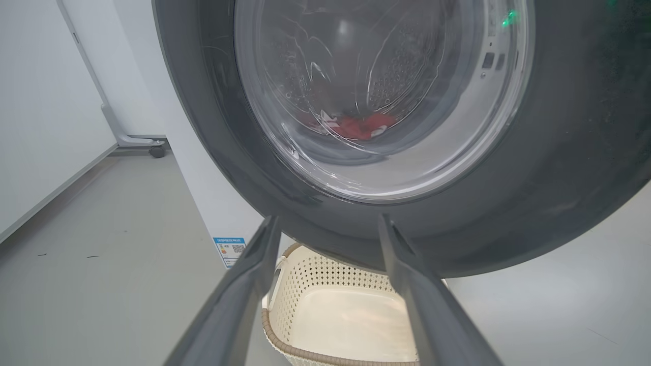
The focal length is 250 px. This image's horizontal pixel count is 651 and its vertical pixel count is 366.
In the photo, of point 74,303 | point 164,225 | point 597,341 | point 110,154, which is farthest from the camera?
point 110,154

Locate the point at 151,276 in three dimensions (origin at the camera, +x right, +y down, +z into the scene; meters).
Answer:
(-0.398, 0.218, 0.558)

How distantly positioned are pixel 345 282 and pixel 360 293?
0.037 m

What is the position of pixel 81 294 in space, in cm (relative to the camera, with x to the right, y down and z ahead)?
(-53.9, 24.9, 52.1)

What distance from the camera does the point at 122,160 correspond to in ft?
3.172

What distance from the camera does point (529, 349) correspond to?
410 millimetres

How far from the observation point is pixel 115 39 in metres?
0.761

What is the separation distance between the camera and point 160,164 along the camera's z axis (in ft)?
3.051

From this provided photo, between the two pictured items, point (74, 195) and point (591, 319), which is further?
point (74, 195)

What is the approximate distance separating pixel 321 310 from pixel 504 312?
13.73 inches

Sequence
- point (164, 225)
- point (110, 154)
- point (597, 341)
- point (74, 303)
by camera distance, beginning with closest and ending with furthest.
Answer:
point (597, 341) < point (74, 303) < point (164, 225) < point (110, 154)

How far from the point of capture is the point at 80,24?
73.1 cm

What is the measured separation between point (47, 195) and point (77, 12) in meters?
0.572

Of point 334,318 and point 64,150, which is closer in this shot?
point 334,318

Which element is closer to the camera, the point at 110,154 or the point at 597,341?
the point at 597,341

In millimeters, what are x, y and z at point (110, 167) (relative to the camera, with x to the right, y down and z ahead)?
(-837, -52, 936)

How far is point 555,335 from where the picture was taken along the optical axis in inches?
16.80

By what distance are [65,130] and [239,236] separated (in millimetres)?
771

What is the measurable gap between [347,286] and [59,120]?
0.985 m

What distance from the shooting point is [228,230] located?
458 mm

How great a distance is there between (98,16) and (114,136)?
426 millimetres

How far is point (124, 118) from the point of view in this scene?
923 mm

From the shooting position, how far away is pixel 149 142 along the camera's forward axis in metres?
0.962
